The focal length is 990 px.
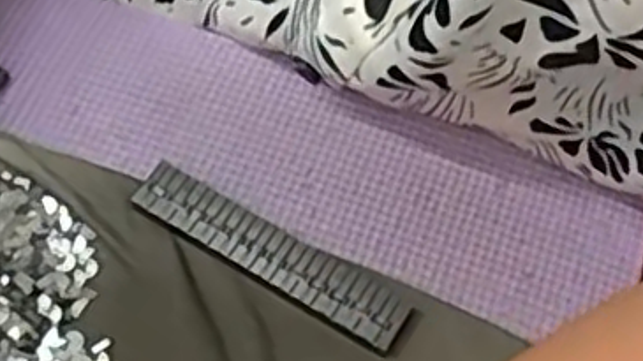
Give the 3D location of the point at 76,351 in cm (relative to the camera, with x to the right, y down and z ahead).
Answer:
(-7.7, 5.4, 32.1)

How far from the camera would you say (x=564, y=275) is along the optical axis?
1.114 ft

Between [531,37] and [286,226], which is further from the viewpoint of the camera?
[286,226]

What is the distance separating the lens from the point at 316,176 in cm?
35.6

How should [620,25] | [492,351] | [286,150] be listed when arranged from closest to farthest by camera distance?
[620,25] < [492,351] < [286,150]

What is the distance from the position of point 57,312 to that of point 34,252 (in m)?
0.022

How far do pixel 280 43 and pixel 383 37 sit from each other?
0.056 meters

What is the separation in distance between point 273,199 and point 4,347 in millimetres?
100

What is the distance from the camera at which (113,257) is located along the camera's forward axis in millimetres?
336

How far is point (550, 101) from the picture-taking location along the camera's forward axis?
1.023 feet

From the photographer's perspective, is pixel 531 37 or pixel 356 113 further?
pixel 356 113

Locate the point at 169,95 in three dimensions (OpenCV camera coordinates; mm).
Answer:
(-56, -31, 369)

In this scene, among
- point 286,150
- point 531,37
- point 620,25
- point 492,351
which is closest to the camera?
point 620,25

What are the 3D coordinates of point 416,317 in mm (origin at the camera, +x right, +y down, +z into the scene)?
(31, 45, 324)

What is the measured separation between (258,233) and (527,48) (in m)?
0.117

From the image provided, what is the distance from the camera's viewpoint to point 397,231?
347mm

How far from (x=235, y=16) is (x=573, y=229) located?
14.4 cm

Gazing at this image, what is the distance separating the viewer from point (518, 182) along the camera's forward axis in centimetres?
35.4

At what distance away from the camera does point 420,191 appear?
35.4cm

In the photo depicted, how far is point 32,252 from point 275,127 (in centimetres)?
9.4

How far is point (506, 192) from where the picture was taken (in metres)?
0.353

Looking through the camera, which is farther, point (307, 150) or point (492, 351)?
point (307, 150)

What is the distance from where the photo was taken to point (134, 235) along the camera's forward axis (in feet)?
1.110
